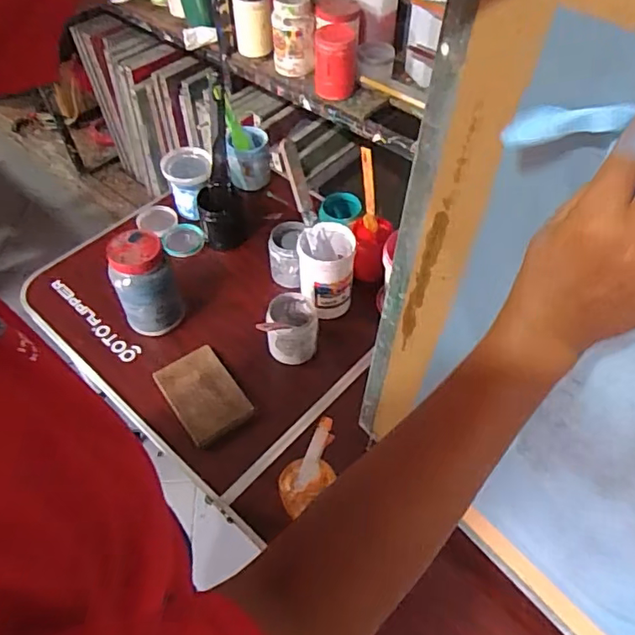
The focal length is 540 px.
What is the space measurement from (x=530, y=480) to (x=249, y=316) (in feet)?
1.948

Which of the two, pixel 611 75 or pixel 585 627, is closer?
pixel 611 75

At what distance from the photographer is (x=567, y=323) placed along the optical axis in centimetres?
31.2

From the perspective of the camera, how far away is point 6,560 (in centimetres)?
23.0

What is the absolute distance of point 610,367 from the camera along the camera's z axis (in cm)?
39.4

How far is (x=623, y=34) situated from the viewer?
0.925 feet

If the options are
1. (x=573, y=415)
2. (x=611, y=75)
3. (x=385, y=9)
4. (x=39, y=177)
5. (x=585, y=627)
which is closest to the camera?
(x=611, y=75)

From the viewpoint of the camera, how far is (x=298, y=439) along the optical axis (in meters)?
0.825

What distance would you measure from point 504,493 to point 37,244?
6.552 feet

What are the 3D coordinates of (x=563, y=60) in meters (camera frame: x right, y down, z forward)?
(0.142, -0.149, 0.312)

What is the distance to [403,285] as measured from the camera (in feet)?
1.761

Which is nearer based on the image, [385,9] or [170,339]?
[170,339]

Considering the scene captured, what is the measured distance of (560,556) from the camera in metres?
0.554

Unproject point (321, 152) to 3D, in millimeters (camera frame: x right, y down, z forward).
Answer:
(10, -434, 1413)

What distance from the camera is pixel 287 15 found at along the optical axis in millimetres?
1196

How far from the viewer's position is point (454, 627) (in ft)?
2.223

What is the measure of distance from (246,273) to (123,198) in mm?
1179

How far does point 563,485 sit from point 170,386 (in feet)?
1.960

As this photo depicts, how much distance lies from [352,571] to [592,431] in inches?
9.95

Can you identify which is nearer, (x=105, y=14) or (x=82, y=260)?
(x=82, y=260)

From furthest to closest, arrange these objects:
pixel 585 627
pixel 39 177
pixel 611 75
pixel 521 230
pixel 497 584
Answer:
pixel 39 177
pixel 497 584
pixel 585 627
pixel 521 230
pixel 611 75

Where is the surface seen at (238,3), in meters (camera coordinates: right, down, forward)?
(-0.184, -0.733, 1.257)

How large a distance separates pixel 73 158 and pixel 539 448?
6.830ft
